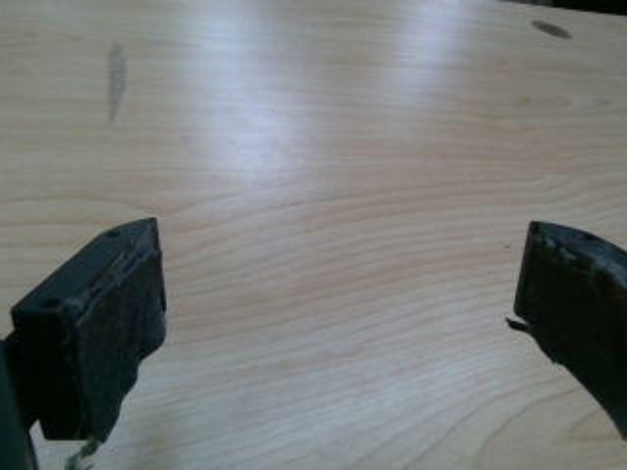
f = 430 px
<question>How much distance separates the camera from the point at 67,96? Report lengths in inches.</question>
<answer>It's about 8.0 inches away.</answer>
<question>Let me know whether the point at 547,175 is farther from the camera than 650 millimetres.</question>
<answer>No.</answer>
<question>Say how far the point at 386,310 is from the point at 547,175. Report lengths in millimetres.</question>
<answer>Roughly 166 millimetres.</answer>
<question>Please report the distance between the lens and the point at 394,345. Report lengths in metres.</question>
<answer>Close to 0.149 metres.</answer>
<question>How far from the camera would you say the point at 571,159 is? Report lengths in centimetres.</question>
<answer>28.4 centimetres or so.</answer>
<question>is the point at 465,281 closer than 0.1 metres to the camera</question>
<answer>No.</answer>
